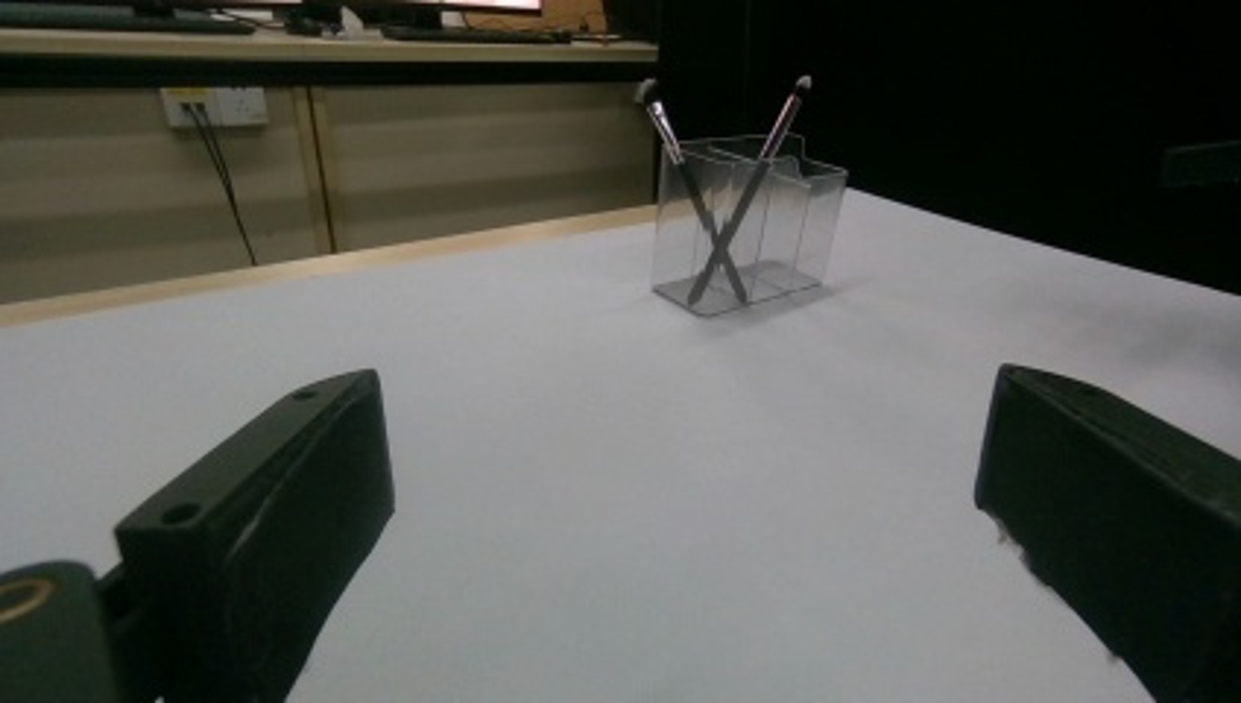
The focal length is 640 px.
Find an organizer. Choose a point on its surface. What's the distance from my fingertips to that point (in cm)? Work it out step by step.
Where the fingertips would meet: at (675, 394), depth: about 11.4 cm
Organizer: at (785, 188), depth: about 40.6 cm
Forward = object depth - fingertip depth = 40.6 - 11.4 = 29.2 cm
Right of the fingertips: about 9.6 cm
Down from the fingertips: about -11.2 cm
Distance = sqrt(forward^2 + right^2 + down^2) = sqrt(29.2^2 + 9.6^2 + (-11.2)^2) = 32.7 cm
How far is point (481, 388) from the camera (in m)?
0.327
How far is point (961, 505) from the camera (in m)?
0.270
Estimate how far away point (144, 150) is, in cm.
117.7
